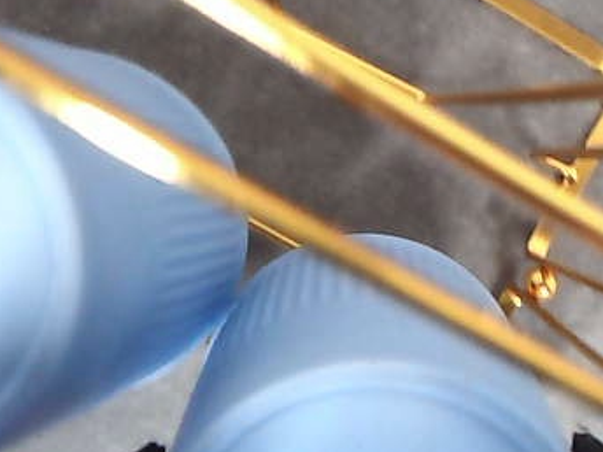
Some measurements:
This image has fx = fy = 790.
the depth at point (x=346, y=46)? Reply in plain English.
22.4cm or so.

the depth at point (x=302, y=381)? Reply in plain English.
8.9cm or so.

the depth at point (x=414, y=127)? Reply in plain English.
22.4cm or so.

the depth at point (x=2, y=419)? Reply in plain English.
9.1cm or so.

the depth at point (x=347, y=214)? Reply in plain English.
22.9cm or so.

